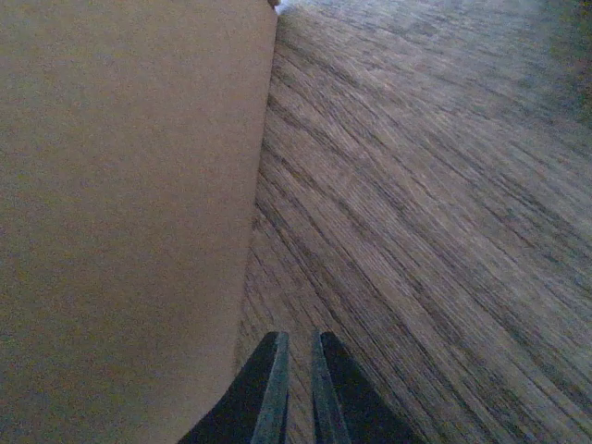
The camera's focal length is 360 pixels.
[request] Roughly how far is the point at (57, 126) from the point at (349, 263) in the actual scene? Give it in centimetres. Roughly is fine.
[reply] 7 cm
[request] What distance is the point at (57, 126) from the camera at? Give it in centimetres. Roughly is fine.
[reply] 6 cm
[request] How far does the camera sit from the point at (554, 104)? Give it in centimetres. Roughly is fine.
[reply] 6 cm
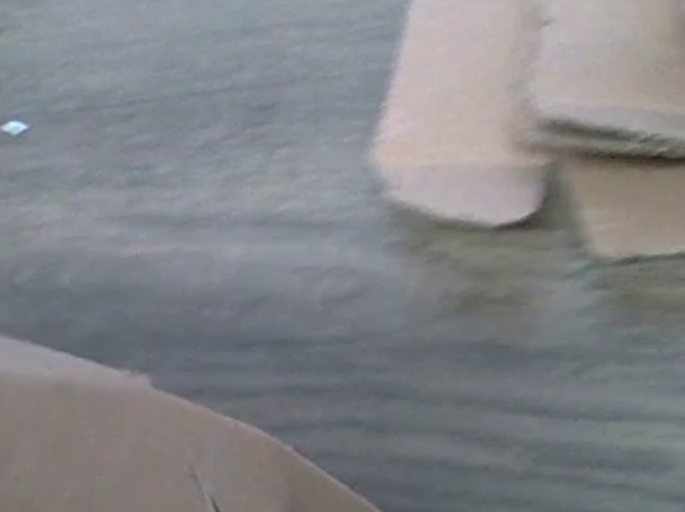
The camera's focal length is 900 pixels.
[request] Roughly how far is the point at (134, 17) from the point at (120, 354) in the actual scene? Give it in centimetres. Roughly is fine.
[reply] 21 cm
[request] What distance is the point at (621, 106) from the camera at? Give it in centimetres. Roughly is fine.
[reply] 28 cm
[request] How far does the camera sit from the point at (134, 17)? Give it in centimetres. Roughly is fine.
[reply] 43 cm
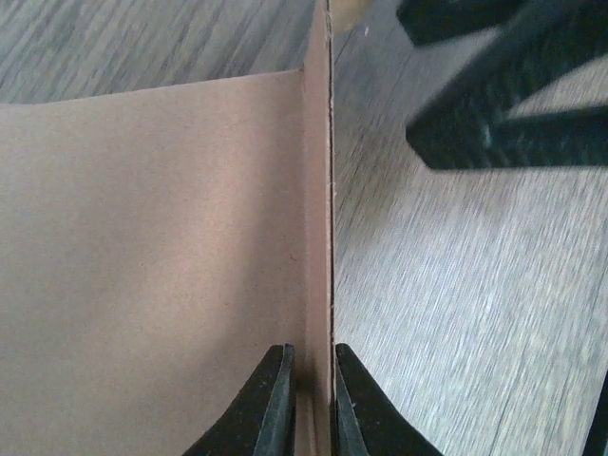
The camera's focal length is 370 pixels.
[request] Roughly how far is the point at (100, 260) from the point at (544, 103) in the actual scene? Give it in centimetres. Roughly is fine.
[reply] 21 cm
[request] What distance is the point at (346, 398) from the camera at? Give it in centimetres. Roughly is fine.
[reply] 7 cm
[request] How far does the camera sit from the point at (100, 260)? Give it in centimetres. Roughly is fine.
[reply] 11 cm
